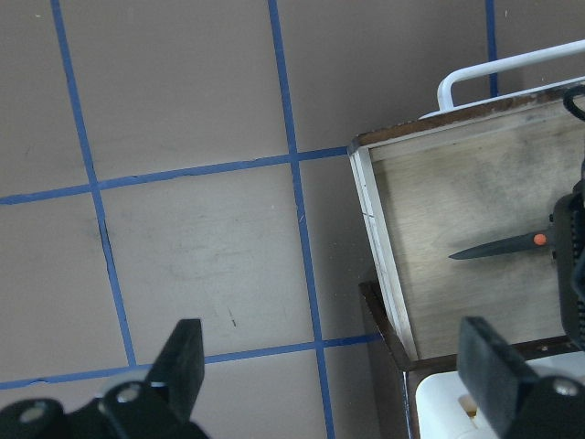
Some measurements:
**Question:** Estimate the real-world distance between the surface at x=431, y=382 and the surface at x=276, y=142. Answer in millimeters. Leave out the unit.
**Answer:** 309

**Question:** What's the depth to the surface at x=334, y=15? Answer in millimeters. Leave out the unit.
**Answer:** 479

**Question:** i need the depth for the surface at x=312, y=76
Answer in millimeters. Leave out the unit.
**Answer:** 490

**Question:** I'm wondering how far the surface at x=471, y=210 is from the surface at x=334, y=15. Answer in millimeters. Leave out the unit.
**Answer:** 265

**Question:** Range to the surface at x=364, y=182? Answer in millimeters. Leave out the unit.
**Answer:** 361

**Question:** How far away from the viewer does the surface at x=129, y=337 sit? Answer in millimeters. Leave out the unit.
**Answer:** 539

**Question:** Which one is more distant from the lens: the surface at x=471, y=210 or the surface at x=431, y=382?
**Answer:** surface at x=471, y=210

